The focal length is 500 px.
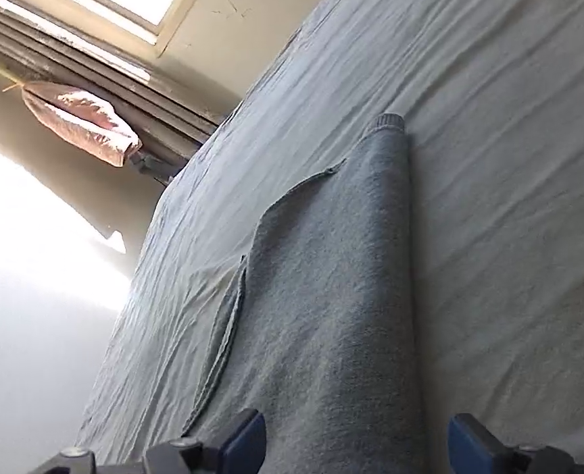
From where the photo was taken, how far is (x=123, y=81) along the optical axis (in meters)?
2.384

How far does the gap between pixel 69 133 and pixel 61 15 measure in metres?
0.689

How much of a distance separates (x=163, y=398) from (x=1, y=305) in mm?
1600

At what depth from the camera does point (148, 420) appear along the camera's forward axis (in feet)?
1.870

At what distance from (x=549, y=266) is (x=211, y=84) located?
2.559m

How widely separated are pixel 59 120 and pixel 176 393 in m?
2.193

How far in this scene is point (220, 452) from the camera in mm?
97

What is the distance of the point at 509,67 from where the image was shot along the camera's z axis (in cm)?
27.0

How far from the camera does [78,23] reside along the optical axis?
92.50 inches

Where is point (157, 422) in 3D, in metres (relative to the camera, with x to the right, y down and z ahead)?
(-0.156, 0.203, 0.527)

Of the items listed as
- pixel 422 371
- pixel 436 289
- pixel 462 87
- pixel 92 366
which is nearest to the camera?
pixel 422 371

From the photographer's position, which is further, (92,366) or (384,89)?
(92,366)

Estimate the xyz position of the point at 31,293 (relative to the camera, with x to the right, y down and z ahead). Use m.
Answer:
(-1.099, 0.202, 1.904)

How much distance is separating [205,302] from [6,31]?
245.1cm

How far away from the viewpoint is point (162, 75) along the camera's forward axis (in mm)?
2487

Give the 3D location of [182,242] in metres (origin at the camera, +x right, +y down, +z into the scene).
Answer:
(-0.224, 0.007, 1.015)

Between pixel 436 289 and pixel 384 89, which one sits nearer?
pixel 436 289

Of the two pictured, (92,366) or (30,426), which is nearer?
(30,426)

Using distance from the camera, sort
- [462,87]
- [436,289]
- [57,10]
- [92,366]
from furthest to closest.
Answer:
[57,10] → [92,366] → [462,87] → [436,289]

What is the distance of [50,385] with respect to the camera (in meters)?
1.699

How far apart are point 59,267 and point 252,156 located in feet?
5.269

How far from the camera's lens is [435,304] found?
216 mm

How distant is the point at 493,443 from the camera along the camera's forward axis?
93mm
